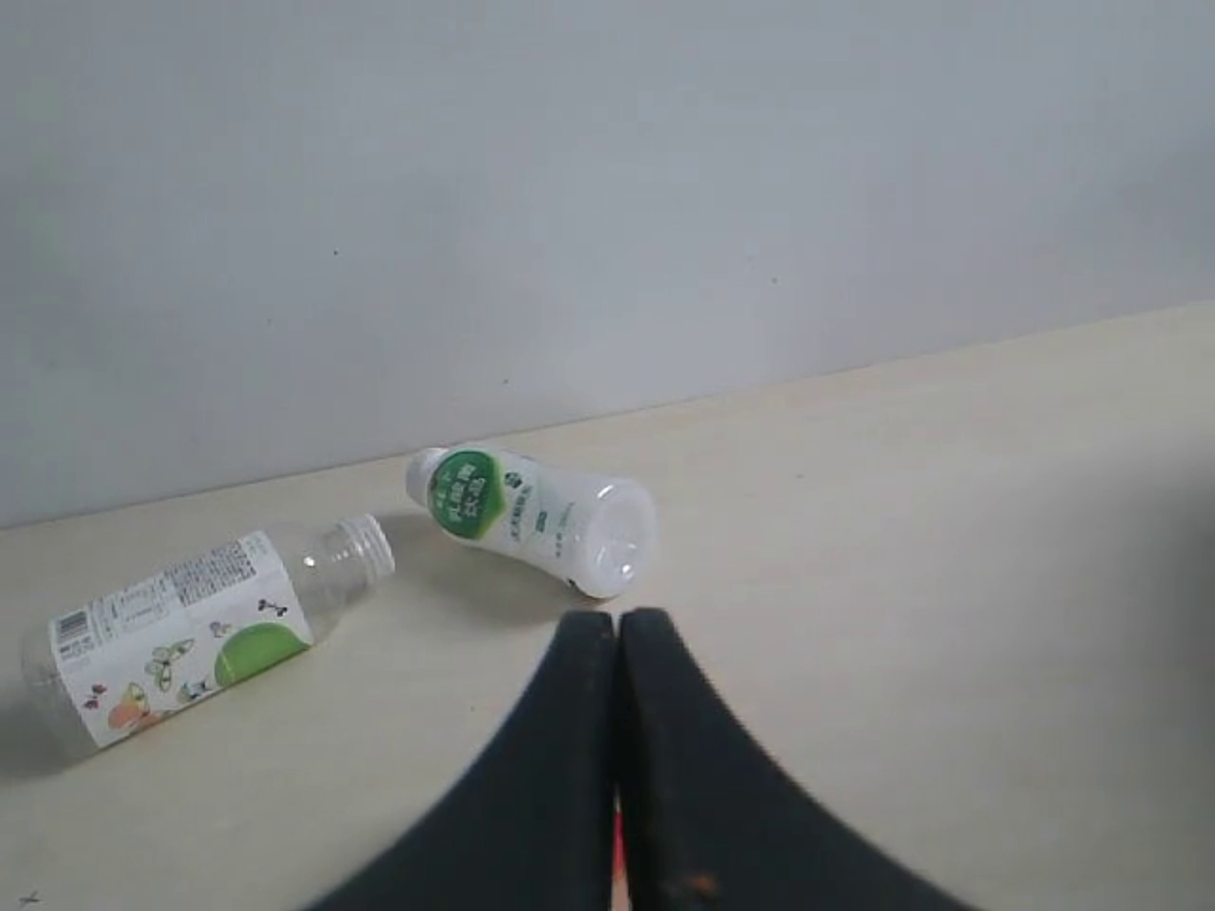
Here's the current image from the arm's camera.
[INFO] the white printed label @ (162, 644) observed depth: 454 millimeters.
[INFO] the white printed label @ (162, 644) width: 66 millimeters.
